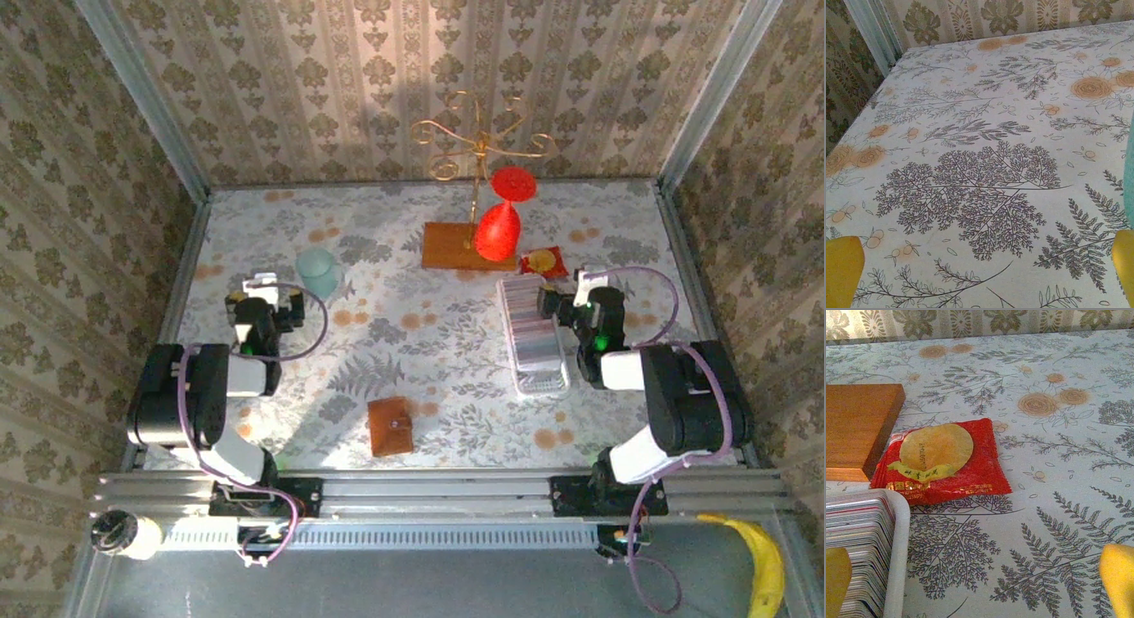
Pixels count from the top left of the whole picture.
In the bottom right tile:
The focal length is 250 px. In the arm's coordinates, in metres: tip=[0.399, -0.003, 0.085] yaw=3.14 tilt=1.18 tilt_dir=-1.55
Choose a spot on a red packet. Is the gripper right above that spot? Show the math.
Red packet: at (938, 461)
Where the gripper would land: (982, 605)
Error right in the picture ≈ -0.029 m
Error up in the picture ≈ 0.096 m
Picture right, in the arm's axes = (cos(yaw), sin(yaw)) = (cos(3.14), sin(3.14)) = (-1.000, 0.002)
Picture up, in the arm's axes = (-sin(yaw), cos(yaw)) = (-0.002, -1.000)
Move = error right × picture right + error up × picture up = -0.029 × (-1.000, 0.002) + 0.096 × (-0.002, -1.000) = (0.029, -0.096) m
Target = tip + move = (0.399, -0.003) + (0.029, -0.096) = (0.428, -0.099) m
Distance to move = √(0.029² + (-0.096)²) = 0.100 m
Lined up (within 0.02 m)? 0.100 ≥ 0.02, so no
